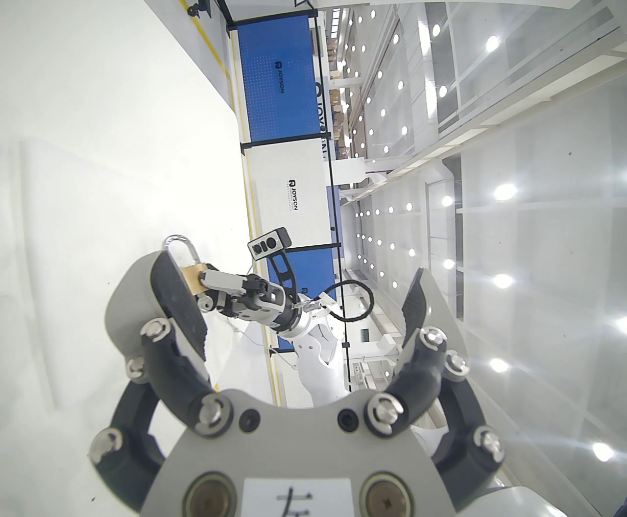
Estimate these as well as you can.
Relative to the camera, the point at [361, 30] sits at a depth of 478.7 centimetres.
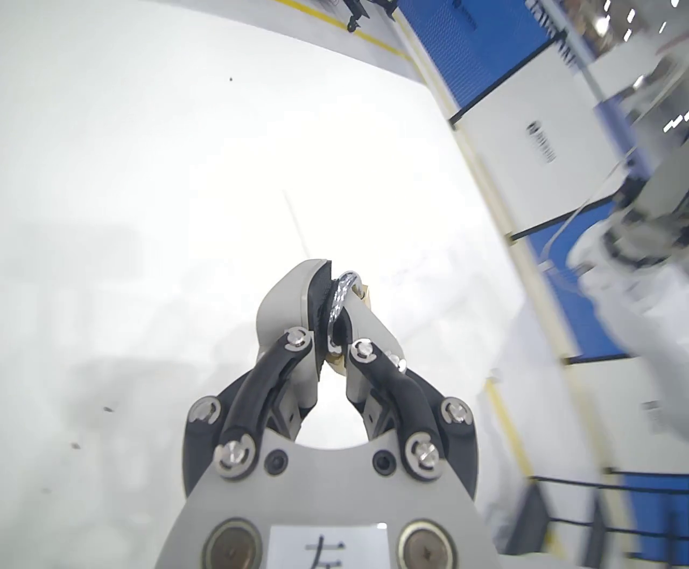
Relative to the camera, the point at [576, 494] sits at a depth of 193.9 centimetres.
